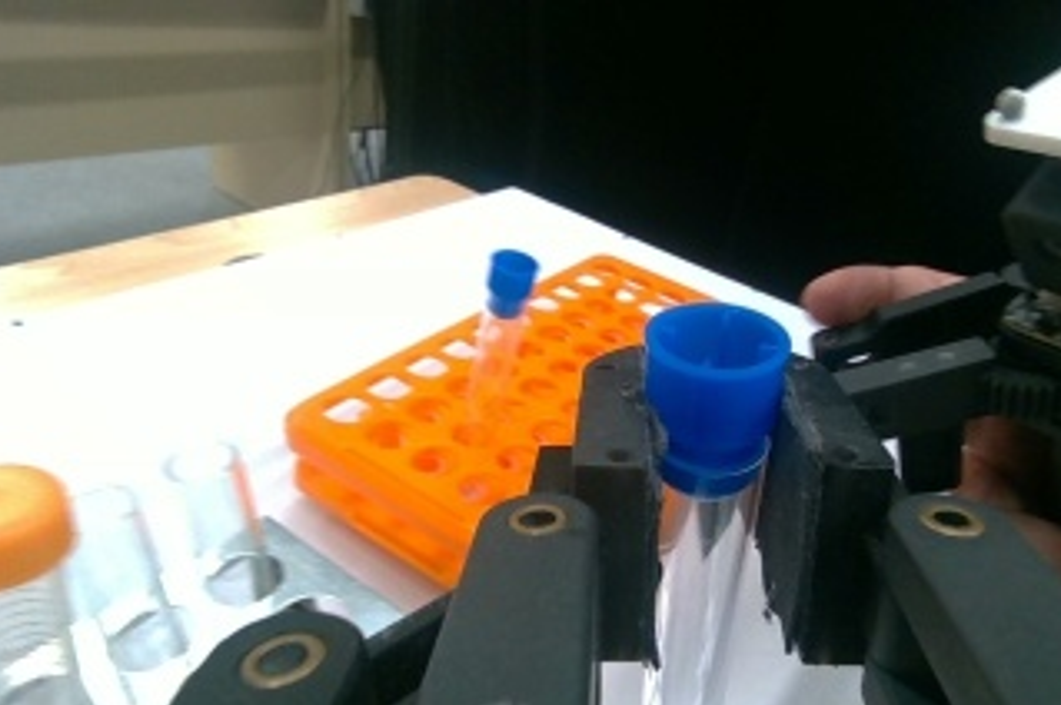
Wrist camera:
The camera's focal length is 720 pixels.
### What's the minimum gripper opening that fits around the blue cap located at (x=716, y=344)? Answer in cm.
1.7 centimetres.

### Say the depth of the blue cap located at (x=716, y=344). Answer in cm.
11.1 centimetres.

